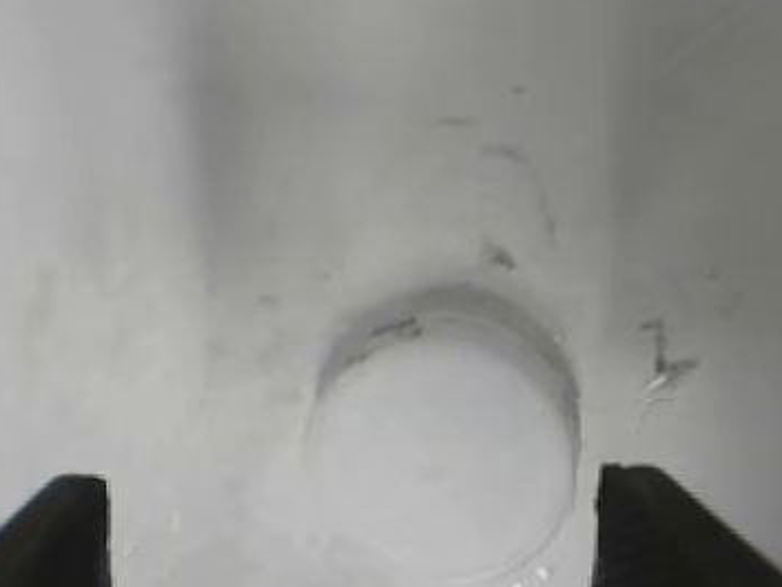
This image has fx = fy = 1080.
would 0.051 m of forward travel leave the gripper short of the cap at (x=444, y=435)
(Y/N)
N.

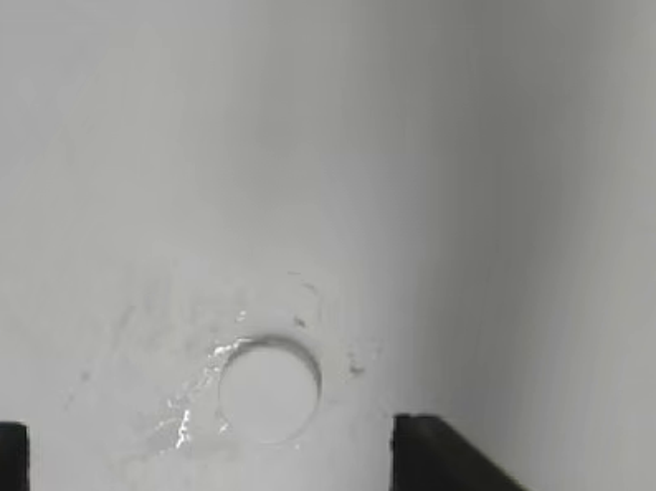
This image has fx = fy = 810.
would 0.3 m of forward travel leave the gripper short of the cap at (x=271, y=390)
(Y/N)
N.

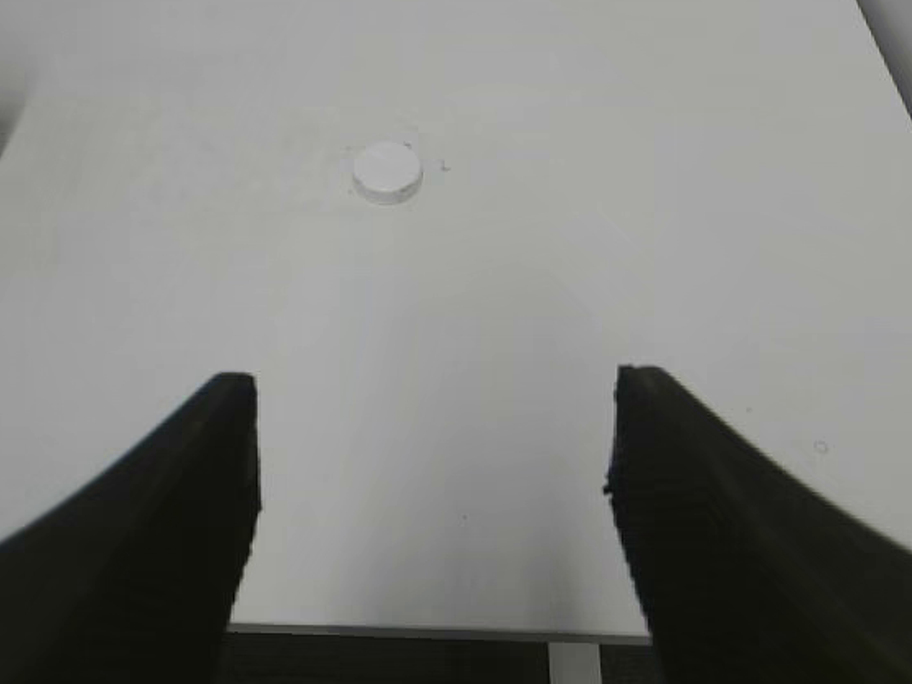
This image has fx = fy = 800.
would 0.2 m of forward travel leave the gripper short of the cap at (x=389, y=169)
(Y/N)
Y.

